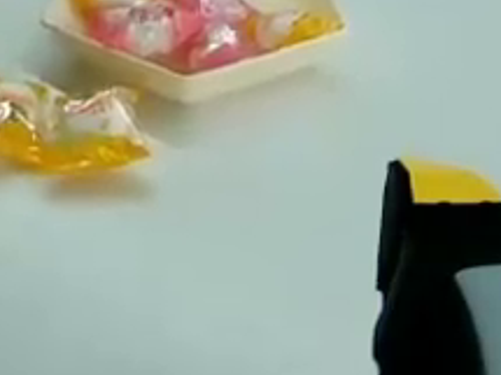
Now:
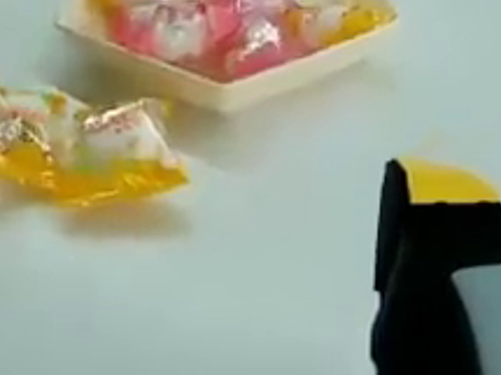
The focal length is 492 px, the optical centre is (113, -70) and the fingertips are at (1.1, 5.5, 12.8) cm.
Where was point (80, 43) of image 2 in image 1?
[63, 39]
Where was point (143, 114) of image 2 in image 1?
[114, 99]
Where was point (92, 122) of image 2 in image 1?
[70, 107]
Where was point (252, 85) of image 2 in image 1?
[210, 78]
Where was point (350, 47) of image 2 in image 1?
[300, 51]
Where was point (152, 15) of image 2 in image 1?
[126, 16]
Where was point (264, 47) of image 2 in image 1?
[222, 47]
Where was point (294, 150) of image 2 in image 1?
[246, 135]
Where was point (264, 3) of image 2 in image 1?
[226, 10]
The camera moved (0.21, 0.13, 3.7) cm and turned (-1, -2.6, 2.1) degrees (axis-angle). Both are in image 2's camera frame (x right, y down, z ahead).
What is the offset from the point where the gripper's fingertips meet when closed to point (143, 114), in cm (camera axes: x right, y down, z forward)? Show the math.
Same point in image 1: (114, 99)
Lens distortion: small
Without the rotation = (114, 99) rotated by (1, 2.6, -2.1) degrees = (142, 89)
Parallax in y = 89 - 114 = -25 px
Pixels from centre = 89 - (-70) = 159 px
Depth = (focal length * move down - pixels from centre * move ahead) / parallax = (492 * 0.13 - 159 * 3.7) / (-25) = (63.96 - 588.3) / (-25) = -524.34 / (-25) = 21.0 cm
Right of the camera ≈ 1.3 cm
Down from the camera ≈ 8.3 cm
From the fingertips = (right, down, depth) - fingertips = (1.3, 8.3, 21.0) - (1.1, 5.5, 12.8) = (0.2, 2.8, 8.2) cm
Is that point where the fingertips would close? no
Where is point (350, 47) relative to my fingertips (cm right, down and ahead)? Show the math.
Same point in image 1: (300, 51)
Lens distortion: too large to triangulate
Estimated depth ≈ 22.4 cm
Right of the camera ≈ 12.0 cm
Down from the camera ≈ 6.0 cm
From the fingertips = (right, down, depth) - fingertips = (12.0, 6.0, 22.4) - (1.1, 5.5, 12.8) = (10.9, 0.5, 9.6) cm
Is that point where the fingertips would close? no
